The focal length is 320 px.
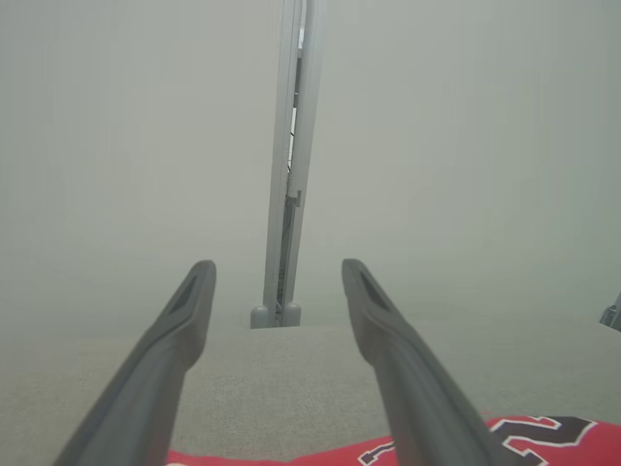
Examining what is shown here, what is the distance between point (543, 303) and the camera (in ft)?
2.92

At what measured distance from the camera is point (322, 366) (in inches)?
13.85

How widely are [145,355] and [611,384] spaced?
1.740 ft

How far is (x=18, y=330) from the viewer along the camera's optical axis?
573 mm

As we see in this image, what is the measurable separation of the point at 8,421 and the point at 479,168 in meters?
0.84

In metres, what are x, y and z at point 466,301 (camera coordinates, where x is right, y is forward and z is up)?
(0.398, 0.835, -0.177)

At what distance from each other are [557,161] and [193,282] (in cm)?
90.9

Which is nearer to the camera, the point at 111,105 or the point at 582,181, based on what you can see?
the point at 111,105

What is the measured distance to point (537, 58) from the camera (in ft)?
2.18

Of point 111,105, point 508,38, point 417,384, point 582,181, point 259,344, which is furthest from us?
point 582,181

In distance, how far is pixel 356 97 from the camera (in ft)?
2.02

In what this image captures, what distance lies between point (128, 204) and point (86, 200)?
2.81 inches

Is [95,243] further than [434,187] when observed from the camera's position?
No

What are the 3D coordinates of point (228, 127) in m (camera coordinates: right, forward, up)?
(-0.148, 0.564, 0.188)

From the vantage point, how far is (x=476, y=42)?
628 millimetres

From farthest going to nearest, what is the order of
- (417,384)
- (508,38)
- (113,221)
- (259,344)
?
(508,38) > (113,221) > (259,344) > (417,384)

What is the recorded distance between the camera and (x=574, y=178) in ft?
2.55

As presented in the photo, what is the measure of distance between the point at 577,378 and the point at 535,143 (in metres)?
0.53

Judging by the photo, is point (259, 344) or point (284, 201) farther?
point (284, 201)

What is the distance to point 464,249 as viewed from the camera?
781mm

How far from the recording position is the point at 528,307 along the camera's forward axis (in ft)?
2.90

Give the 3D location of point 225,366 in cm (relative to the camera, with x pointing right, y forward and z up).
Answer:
(-9.4, 33.7, -14.7)

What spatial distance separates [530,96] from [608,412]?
606 millimetres
